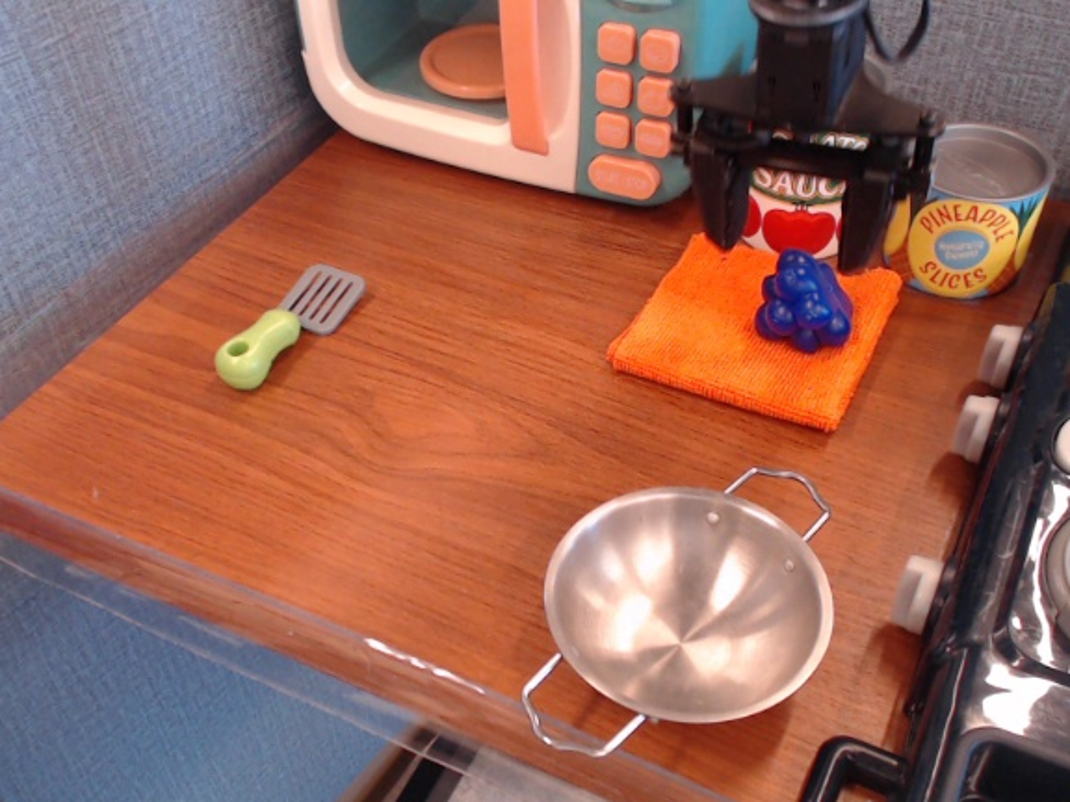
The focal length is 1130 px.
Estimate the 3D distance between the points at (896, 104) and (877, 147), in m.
0.02
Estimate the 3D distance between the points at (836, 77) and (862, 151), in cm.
4.1
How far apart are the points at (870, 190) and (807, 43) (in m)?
0.06
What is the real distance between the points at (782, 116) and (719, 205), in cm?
5.0
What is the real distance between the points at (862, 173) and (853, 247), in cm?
3.3
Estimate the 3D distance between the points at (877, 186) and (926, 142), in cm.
2.2
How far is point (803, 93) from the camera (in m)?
0.40
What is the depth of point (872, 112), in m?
0.41
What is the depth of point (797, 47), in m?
0.39
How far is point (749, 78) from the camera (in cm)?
43.3
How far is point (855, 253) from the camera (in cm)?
44.2
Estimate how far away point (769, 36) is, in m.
0.39
